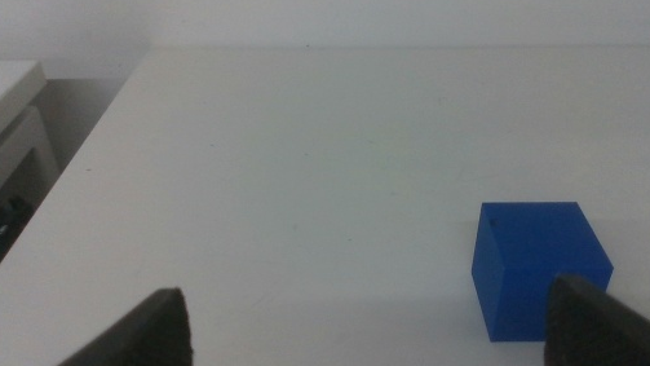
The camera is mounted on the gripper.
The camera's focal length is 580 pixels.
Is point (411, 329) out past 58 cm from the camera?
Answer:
no
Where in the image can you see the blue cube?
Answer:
(538, 269)
